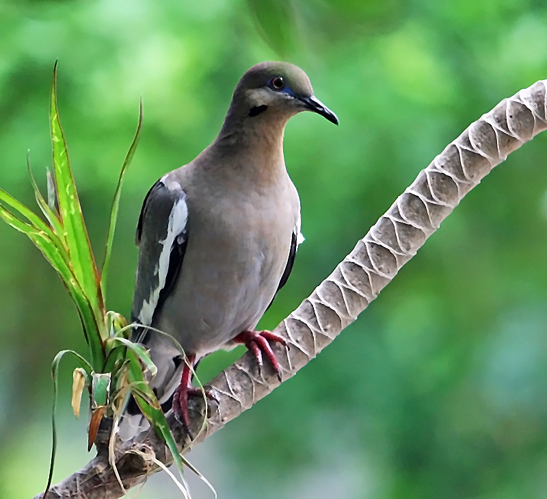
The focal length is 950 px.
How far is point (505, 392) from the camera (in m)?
0.802
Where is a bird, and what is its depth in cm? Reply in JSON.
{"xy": [221, 239], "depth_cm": 61.7}
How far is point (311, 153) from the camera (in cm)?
80.8
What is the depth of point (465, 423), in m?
0.819
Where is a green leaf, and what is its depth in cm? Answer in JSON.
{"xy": [74, 218], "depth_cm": 56.9}
